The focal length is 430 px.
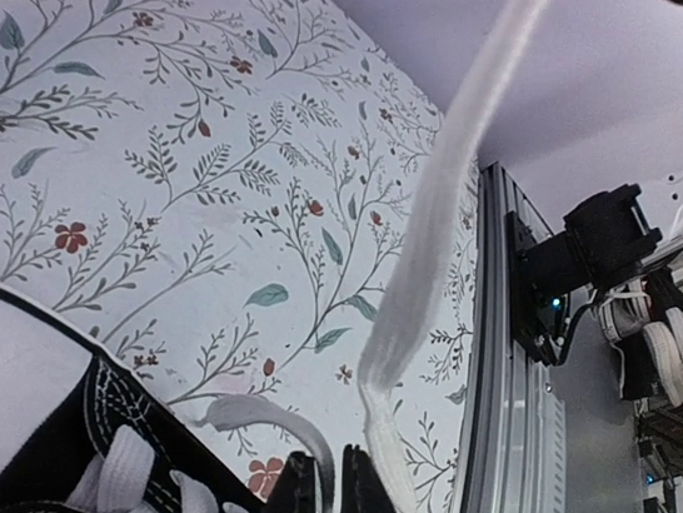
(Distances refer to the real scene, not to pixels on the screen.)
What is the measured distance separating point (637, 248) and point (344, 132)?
282 millimetres

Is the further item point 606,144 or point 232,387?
point 606,144

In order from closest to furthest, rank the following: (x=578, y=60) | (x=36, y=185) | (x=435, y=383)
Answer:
(x=36, y=185)
(x=435, y=383)
(x=578, y=60)

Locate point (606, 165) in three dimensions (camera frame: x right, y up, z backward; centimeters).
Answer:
(40.3, 13.6, -55.5)

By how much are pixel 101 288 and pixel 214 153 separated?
101 millimetres

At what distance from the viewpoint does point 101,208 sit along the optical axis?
0.16 metres

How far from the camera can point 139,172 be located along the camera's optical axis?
0.18 meters

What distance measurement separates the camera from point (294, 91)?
0.970 feet

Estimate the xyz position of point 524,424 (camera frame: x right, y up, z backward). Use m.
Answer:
(0.152, -0.139, -0.314)

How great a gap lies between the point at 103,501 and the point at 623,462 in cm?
66.3

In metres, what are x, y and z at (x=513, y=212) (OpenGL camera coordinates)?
(0.210, 0.054, -0.492)

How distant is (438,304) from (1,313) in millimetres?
267

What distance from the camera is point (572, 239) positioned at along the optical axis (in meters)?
0.38

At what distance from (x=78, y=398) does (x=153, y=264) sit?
85mm

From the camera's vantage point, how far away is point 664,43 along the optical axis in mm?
412

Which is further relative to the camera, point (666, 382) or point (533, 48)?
point (666, 382)

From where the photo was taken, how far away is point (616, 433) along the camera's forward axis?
497mm

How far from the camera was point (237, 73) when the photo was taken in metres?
0.26

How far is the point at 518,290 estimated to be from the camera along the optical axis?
394 millimetres

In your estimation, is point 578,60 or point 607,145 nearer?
point 578,60

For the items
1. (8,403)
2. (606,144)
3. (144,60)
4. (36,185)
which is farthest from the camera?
(606,144)

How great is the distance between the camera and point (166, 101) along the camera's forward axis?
207 millimetres

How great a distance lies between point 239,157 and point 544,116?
1.560ft
